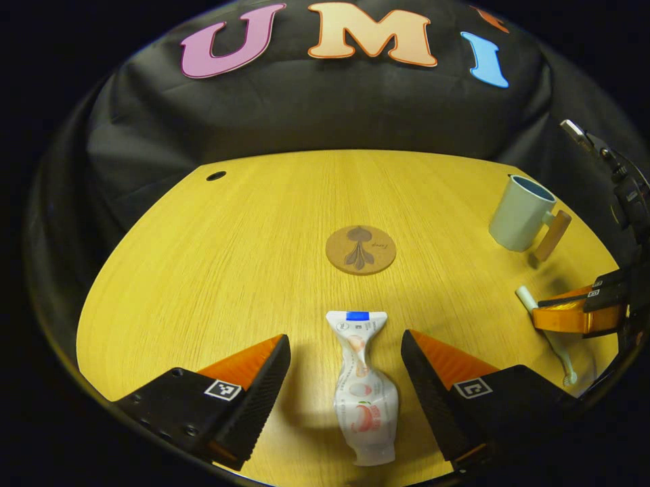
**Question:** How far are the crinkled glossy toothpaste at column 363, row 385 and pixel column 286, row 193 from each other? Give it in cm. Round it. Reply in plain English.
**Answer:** My estimate is 35 cm.

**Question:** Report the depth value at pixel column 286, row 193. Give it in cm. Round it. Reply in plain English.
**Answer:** Looks like 38 cm.

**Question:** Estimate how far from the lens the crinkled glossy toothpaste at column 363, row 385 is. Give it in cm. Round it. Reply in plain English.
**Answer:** Roughly 12 cm from the viewpoint.

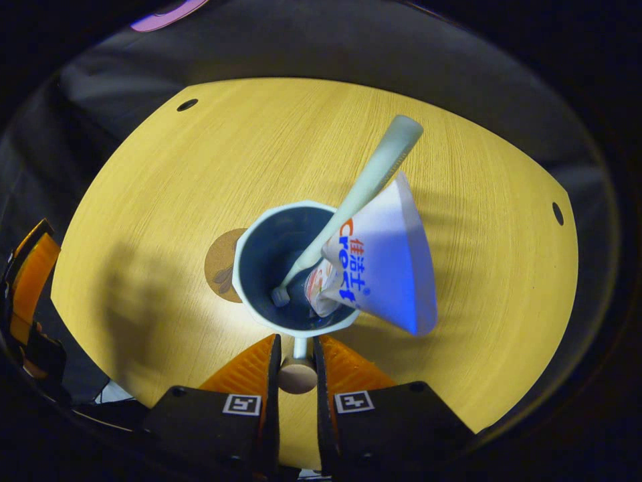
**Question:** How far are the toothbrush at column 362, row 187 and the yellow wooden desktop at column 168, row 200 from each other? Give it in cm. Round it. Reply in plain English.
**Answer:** My estimate is 29 cm.

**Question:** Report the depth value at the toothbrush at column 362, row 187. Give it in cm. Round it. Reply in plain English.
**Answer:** Looks like 9 cm.

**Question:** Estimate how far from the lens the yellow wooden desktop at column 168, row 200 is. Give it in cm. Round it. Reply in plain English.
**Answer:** Roughly 25 cm from the viewpoint.

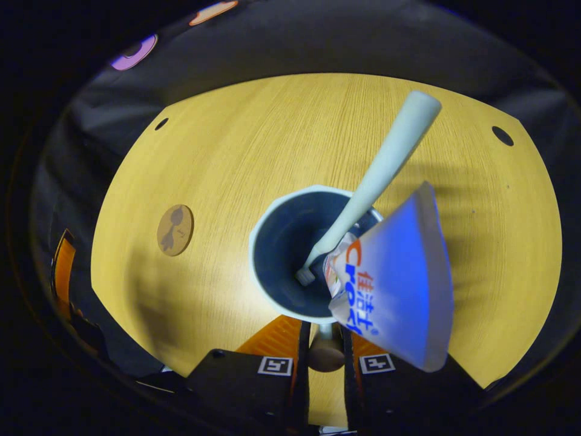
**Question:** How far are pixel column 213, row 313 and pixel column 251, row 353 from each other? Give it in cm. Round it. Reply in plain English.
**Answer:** My estimate is 16 cm.

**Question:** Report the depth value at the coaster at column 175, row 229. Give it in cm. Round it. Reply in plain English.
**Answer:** Looks like 25 cm.

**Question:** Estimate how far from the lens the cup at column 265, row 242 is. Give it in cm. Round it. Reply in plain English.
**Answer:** Roughly 11 cm from the viewpoint.

